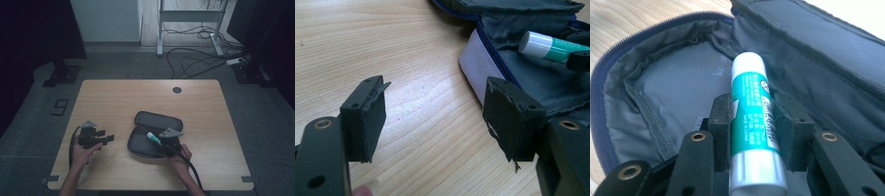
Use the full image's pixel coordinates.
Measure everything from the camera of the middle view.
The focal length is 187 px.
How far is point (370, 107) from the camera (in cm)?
8.2
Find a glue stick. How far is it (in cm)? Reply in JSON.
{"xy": [555, 48], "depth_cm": 20.5}
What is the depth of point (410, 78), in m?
0.173
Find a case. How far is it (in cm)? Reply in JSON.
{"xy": [516, 54], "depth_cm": 22.9}
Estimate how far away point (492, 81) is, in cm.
10.2
